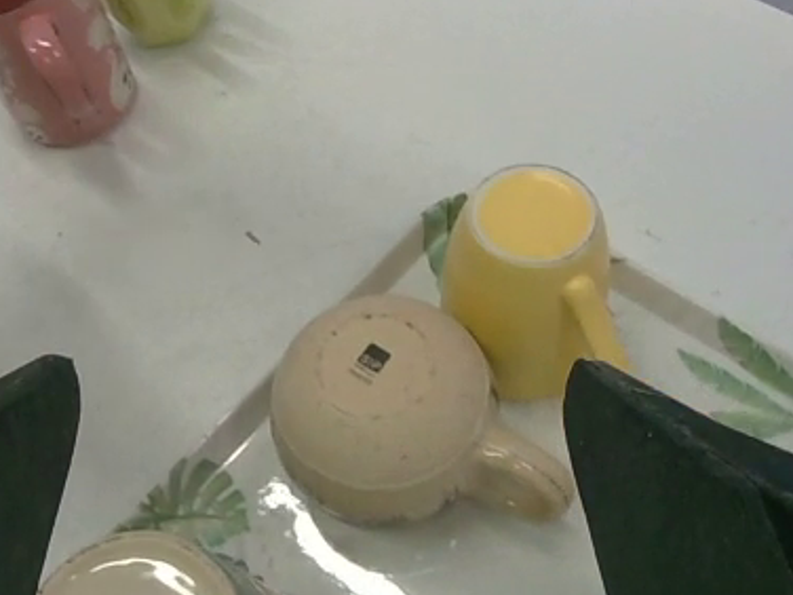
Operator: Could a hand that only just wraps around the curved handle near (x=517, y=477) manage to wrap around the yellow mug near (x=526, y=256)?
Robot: no
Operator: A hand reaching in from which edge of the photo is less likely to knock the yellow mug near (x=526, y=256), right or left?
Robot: left
